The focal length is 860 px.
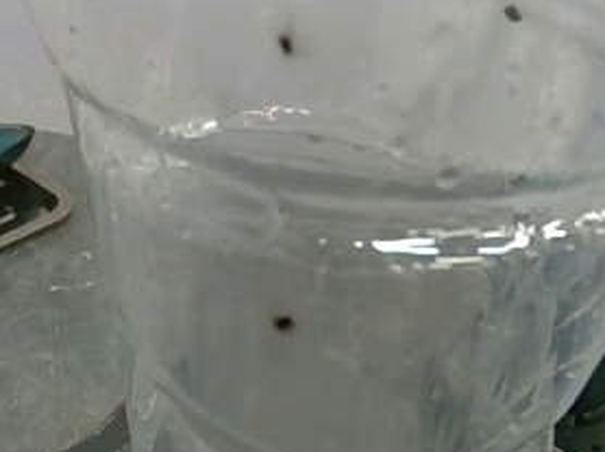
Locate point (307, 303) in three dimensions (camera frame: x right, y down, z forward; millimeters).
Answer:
(0, 7, 72)

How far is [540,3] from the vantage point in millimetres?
66

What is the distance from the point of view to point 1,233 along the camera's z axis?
68.7cm

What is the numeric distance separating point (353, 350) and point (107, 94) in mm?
30

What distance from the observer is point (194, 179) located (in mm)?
71

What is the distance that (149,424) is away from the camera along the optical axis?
0.299 feet

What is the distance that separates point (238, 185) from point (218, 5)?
14mm

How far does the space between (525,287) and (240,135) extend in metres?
0.028

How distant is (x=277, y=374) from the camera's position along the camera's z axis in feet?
0.250

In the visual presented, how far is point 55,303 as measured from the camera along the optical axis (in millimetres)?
624

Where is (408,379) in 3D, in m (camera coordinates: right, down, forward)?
(0.009, 0.014, 0.074)

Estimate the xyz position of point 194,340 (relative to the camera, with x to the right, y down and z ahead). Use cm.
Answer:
(-1.0, 1.0, 7.8)

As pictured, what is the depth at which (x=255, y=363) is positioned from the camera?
0.076 meters

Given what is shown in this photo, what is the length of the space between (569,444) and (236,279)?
0.509 meters

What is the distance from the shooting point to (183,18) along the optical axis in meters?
0.068

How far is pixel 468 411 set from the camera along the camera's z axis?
0.077m

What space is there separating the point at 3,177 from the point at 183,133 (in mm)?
731
